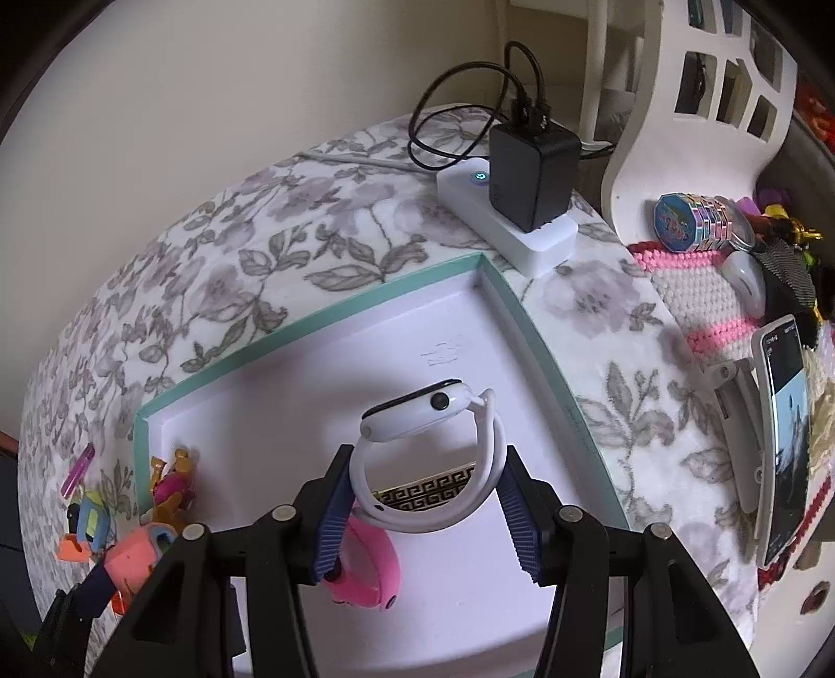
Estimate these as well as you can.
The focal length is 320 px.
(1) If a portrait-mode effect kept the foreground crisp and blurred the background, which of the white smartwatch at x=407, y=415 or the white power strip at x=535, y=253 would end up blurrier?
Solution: The white power strip.
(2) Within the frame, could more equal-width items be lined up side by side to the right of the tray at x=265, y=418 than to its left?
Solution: Yes.
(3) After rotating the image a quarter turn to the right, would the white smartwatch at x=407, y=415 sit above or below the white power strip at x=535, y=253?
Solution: Above.
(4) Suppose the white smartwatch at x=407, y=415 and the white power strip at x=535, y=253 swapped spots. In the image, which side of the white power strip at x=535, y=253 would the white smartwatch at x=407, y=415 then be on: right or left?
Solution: Right.
